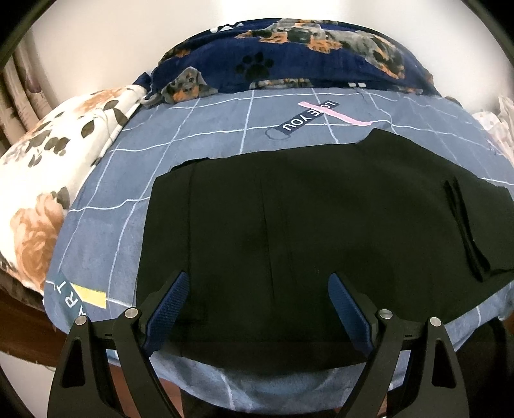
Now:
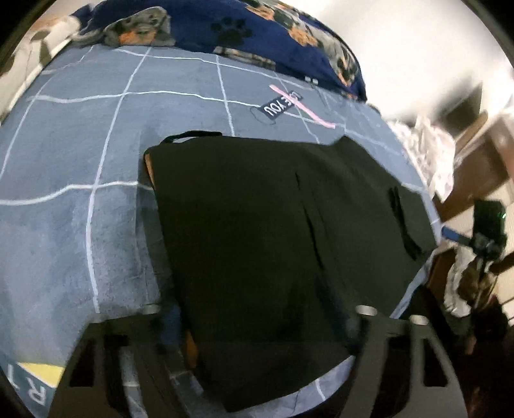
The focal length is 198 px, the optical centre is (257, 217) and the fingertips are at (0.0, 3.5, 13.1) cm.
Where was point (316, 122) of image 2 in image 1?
[347, 124]
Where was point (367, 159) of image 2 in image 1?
[407, 150]
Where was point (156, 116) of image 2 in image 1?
[185, 154]
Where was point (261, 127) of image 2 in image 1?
[270, 143]
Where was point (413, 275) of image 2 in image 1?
[478, 300]
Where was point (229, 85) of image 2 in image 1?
[255, 114]
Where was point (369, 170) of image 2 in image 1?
[409, 163]
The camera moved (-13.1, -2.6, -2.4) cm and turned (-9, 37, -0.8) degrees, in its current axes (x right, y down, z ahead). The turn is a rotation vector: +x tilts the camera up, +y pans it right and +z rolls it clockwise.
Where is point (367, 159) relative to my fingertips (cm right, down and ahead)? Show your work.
In image 1: (407, 150)
Lens distortion: too large to triangulate
Depth: about 27.7 cm
Right of the camera: about 17.8 cm
Down from the camera: about -9.6 cm
Offset = (right, down, depth) - fingertips = (17.8, -9.6, 27.7) - (0.0, 3.5, 13.1) = (17.8, -13.1, 14.6) cm
Between the fingers? no
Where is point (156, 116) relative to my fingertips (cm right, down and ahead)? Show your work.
In image 1: (185, 154)
Lens distortion: large, but it mostly cancels out here
Corrected for the turn = (185, 154) rotated by (9, -37, 0.8) degrees = (-71, 46)
Disparity in x = -71 - 156 = -227 px
Pixels from centre = -71 - 257 = -328 px
Depth = (focal length * move right - pixels from centre * move ahead) / disparity = (198 * (-13.1) - (-328) * (-2.4)) / (-227) = (-2593.8 - 787.2) / (-227) = -3381 / (-227) = 14.9 cm
Right of the camera: about -9.4 cm
Down from the camera: about -9.4 cm
Offset = (right, down, depth) - fingertips = (-9.4, -9.4, 14.9) - (0.0, 3.5, 13.1) = (-9.4, -12.9, 1.8) cm
Between the fingers? no
